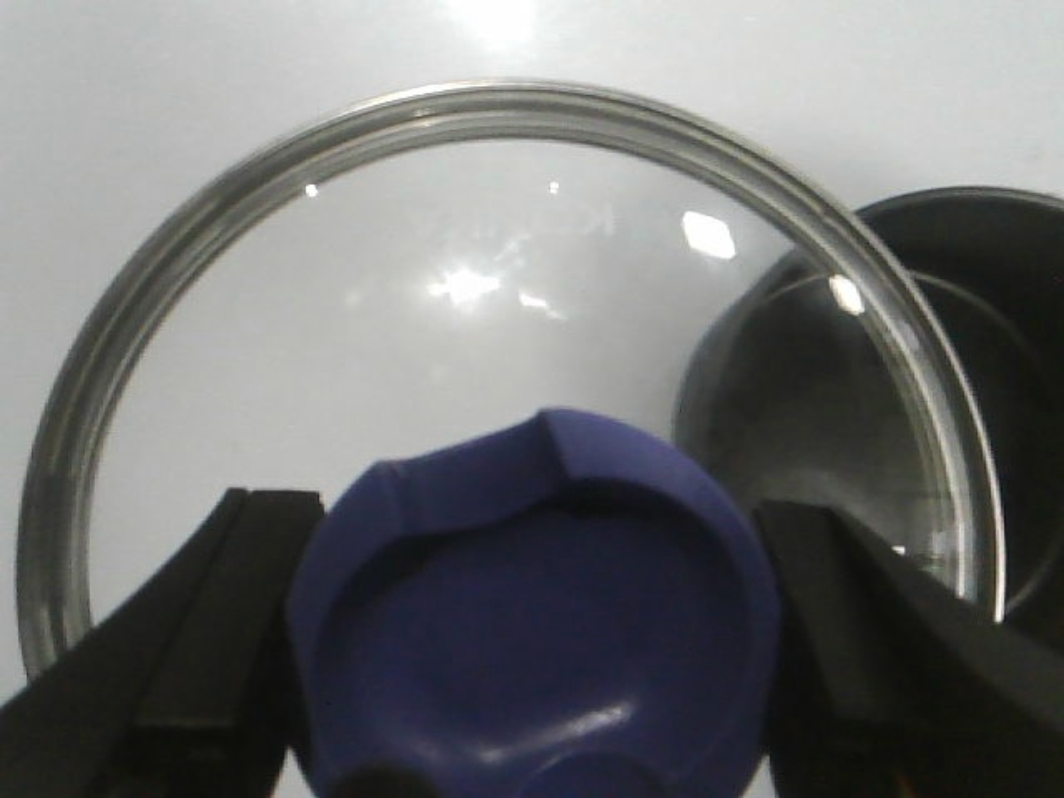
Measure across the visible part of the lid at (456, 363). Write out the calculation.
Real size ≈ 16.8 cm
Endpoints: (53, 389), (938, 333)
Size in the image = sqrt((938 - 53)^2 + (389 - 333)^2) = 887 px
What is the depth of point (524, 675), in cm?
8.6
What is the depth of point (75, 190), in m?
0.338
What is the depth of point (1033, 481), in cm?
32.4
